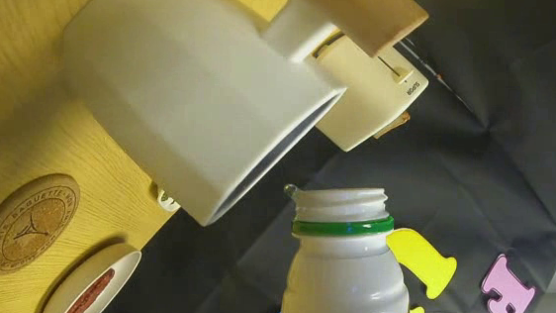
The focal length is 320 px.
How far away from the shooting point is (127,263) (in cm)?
38.6

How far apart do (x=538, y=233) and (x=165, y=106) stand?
44.65 inches

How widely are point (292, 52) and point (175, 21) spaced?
0.04 m

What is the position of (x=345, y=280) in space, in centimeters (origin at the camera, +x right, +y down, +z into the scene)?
(2.0, 4.4, 9.2)

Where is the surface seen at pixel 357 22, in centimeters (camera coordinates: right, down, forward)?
(1.8, -4.1, 7.6)

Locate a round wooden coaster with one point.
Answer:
(30, 222)

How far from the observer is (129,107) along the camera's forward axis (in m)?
0.09

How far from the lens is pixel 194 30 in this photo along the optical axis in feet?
0.30

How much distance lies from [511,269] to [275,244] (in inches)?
28.43

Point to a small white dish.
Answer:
(89, 295)

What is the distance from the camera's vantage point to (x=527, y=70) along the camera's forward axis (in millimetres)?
590

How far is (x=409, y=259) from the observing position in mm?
694

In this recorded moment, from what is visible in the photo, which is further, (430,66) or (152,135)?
(430,66)

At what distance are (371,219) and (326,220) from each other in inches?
0.57

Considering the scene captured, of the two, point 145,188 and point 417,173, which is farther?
point 417,173

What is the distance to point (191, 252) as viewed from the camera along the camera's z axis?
2.052 feet

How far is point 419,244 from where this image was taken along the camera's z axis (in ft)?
2.32

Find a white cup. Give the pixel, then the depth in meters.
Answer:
(188, 87), 0.091 meters

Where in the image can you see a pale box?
(372, 87)

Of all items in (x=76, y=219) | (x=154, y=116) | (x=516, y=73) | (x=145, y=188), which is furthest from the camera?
(x=516, y=73)

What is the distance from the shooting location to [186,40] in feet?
0.30
